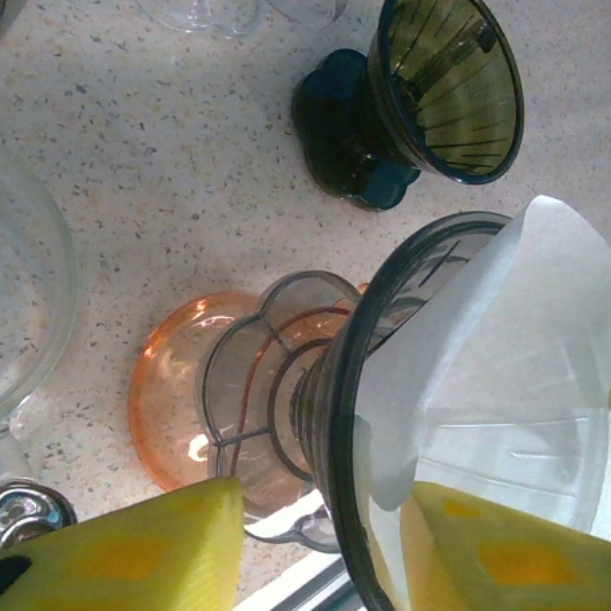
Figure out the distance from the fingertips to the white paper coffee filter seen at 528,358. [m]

0.073

